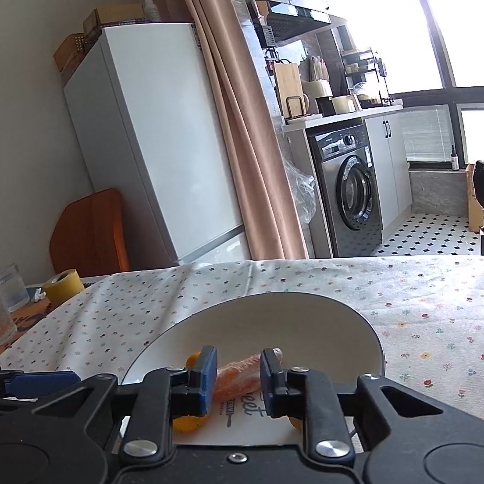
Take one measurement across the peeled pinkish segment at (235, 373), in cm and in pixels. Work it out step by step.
Actual span ~ 2.7 cm
Endpoints: (232, 362), (243, 394)
Span in the image = sqrt((243 - 232)**2 + (394 - 362)**2) = 34 px
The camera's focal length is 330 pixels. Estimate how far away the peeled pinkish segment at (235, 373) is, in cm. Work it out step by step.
Depth = focal length * actual span / span in the image = 330 * 2.7 / 34 = 26.2 cm
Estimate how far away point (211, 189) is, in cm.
115.5
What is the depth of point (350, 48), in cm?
215.7
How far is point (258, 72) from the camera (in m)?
1.13
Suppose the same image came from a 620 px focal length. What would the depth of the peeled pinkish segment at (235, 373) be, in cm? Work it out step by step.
Depth = focal length * actual span / span in the image = 620 * 2.7 / 34 = 49.2 cm
